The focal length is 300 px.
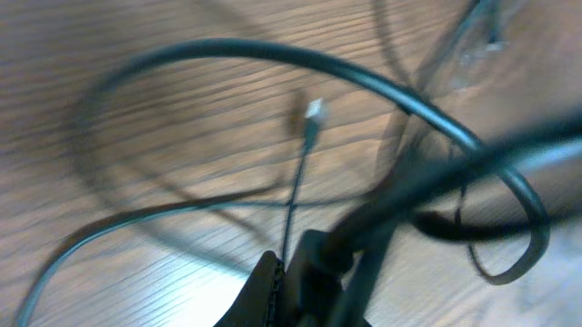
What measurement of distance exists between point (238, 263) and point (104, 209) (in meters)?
0.088

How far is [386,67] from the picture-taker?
0.258 m

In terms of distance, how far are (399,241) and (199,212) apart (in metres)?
0.164

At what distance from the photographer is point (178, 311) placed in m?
0.181

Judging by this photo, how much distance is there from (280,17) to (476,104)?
0.711ft

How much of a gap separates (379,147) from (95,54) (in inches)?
8.34

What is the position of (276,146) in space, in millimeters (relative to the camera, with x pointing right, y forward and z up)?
(-12, 214, 13)

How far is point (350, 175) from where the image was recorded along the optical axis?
23.6 cm

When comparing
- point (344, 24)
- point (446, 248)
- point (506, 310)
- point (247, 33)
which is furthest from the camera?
point (506, 310)

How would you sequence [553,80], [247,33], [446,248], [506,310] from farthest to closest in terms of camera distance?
[553,80]
[506,310]
[446,248]
[247,33]

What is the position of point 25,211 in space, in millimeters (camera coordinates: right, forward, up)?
(-144, 158, -25)

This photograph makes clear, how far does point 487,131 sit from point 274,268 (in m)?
0.309

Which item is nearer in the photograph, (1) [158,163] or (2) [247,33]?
(1) [158,163]

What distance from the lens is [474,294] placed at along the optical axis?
0.275 m

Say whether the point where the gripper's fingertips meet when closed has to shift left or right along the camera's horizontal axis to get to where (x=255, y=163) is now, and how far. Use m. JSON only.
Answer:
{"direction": "left", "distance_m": 0.025}

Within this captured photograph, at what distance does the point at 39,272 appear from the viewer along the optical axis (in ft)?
0.516

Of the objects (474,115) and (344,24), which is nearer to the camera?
(344,24)

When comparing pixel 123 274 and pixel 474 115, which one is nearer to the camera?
pixel 123 274

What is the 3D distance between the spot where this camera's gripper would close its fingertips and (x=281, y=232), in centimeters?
11.6

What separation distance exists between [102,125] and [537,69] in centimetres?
44.5

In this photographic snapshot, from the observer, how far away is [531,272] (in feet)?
1.015

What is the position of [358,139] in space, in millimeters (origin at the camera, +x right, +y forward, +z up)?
(53, 241, 20)

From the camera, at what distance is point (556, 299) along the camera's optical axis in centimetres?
32.1

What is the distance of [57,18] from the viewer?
170mm

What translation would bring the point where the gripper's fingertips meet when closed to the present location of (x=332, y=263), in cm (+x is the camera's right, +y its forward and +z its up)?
(1.1, -1.9, 0.8)

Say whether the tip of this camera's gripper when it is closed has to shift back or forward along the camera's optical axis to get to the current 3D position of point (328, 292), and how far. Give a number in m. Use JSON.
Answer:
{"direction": "back", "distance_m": 0.029}

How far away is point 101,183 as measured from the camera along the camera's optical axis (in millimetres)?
172
